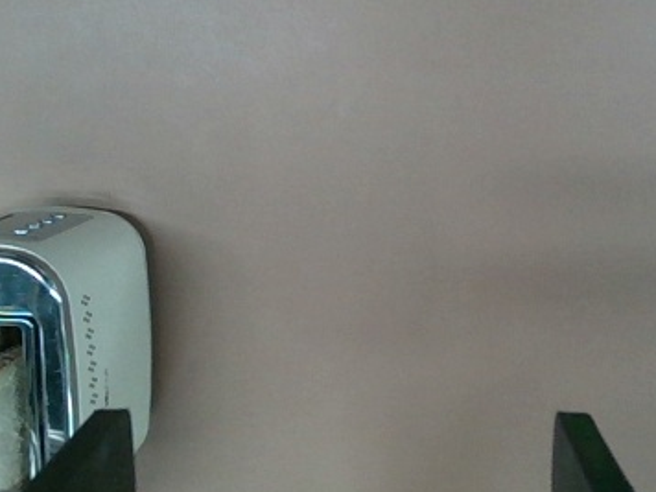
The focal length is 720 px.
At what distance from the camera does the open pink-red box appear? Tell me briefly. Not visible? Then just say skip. skip
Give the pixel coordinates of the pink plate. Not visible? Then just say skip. skip
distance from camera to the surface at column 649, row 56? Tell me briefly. The surface at column 649, row 56 sits about 60.4 cm away.
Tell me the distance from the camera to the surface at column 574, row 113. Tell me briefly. 62.1 cm or so.
